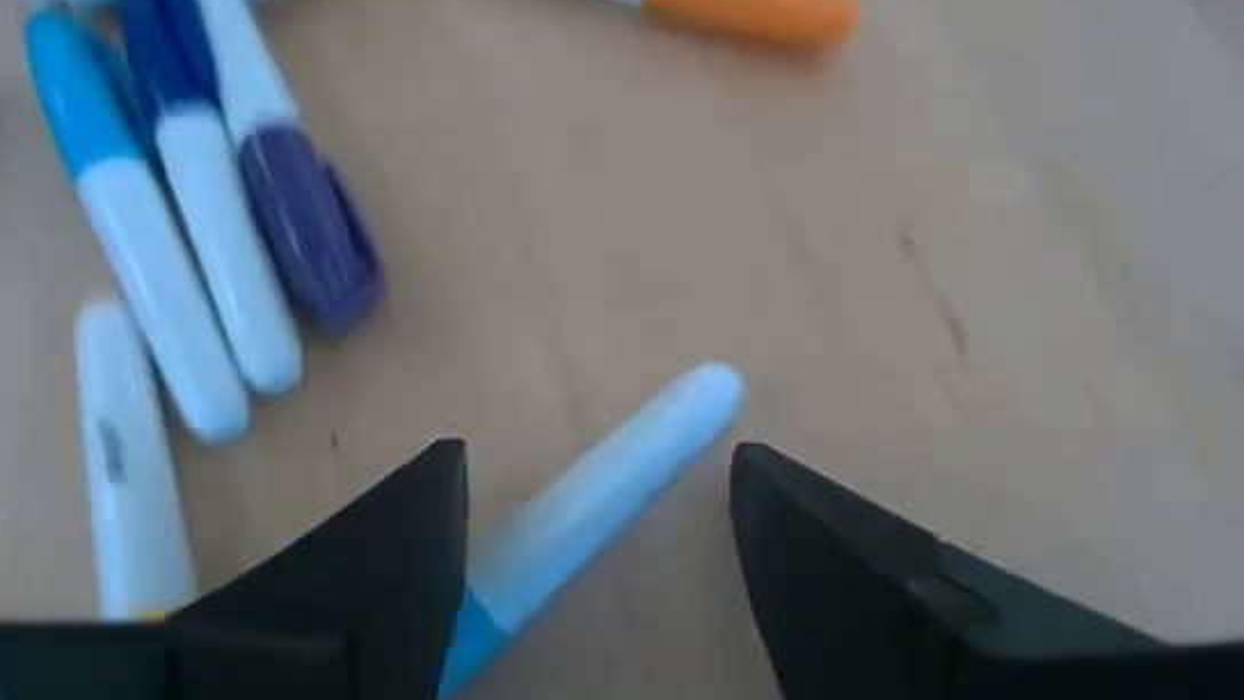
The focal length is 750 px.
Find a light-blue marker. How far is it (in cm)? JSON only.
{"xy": [577, 513], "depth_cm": 10.2}
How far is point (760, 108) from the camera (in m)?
0.134
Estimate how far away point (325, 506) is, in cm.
11.2
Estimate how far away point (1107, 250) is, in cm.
12.4
